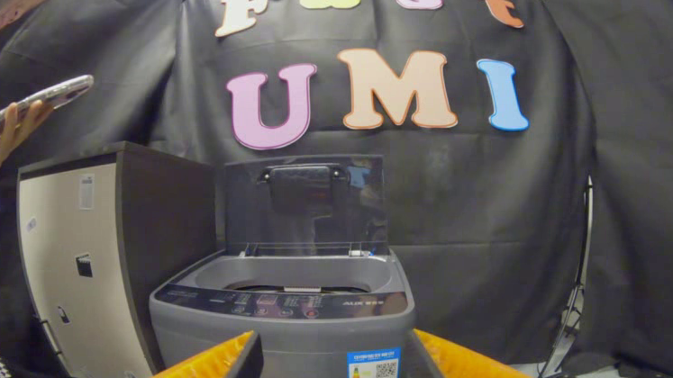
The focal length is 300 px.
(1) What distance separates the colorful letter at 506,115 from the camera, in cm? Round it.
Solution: 78 cm.
